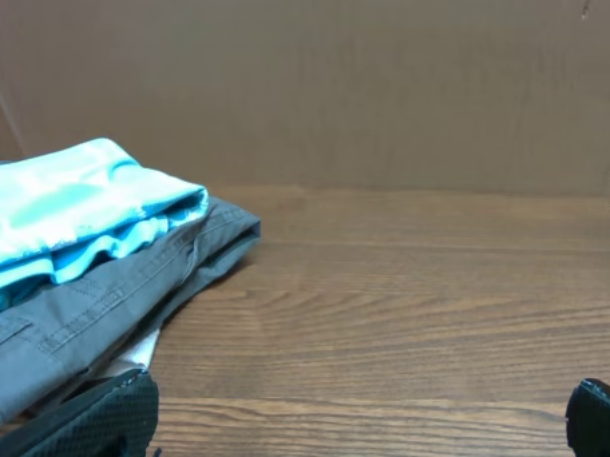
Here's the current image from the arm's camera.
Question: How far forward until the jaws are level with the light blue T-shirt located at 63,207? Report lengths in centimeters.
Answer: roughly 23.4 cm

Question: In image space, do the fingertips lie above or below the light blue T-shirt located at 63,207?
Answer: below

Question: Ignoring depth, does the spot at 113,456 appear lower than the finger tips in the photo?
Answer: yes

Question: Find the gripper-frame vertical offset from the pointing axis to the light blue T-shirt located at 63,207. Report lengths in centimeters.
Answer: 4.9 cm down

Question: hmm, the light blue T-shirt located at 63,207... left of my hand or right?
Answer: left

